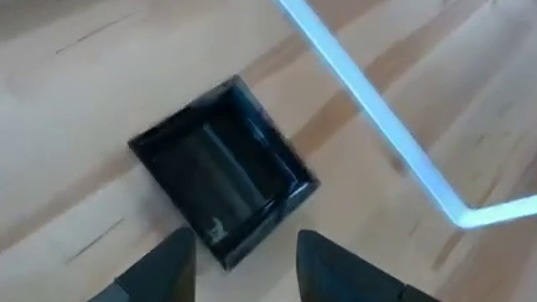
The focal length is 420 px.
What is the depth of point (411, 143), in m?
0.241
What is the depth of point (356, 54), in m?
0.249
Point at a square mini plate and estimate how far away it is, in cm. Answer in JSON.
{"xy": [226, 185], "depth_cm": 18.2}
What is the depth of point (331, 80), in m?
0.233
